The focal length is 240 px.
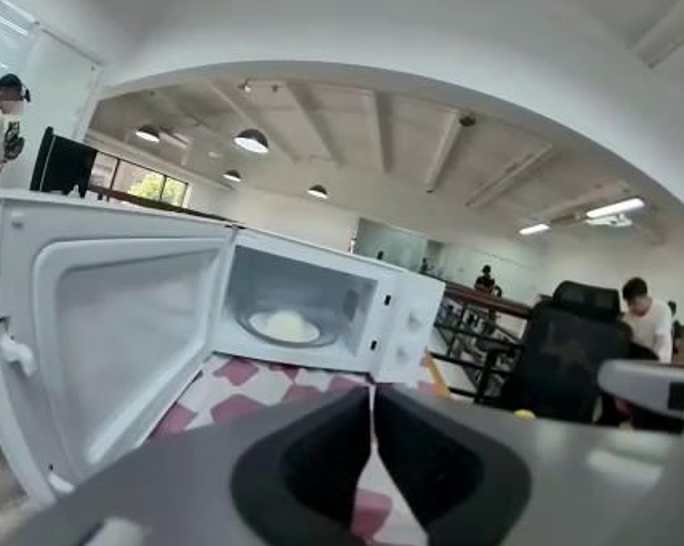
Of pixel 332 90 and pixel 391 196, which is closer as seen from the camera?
pixel 332 90

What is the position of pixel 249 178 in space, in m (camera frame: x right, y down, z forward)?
(-2.177, -2.172, 5.243)

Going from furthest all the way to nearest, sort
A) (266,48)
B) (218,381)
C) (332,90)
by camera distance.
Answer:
(332,90), (266,48), (218,381)

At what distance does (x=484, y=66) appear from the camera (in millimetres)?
1095

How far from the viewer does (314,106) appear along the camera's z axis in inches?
149.73

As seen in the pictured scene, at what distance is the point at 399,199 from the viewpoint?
16.482 feet

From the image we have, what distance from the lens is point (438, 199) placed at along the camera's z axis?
489.0 centimetres

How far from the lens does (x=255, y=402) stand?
357mm

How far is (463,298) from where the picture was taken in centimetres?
100.8

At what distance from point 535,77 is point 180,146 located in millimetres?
5729

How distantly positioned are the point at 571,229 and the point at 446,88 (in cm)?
537.6

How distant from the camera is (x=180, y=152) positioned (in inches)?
166.98

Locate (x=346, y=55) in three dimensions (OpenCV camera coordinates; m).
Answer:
(0.003, -1.421, 1.249)

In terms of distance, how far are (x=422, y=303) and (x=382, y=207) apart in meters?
4.874

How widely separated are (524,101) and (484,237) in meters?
4.144

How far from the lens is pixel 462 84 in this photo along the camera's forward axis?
1.129 m

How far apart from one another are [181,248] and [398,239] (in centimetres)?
504.2

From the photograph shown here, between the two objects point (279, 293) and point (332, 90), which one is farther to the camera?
point (332, 90)

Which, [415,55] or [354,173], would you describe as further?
[354,173]

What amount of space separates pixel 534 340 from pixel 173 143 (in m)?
6.185

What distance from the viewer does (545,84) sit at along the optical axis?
40.36 inches

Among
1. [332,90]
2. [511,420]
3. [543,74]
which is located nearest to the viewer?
[511,420]

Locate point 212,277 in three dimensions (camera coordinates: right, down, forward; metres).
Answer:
(-0.212, 0.009, 0.375)
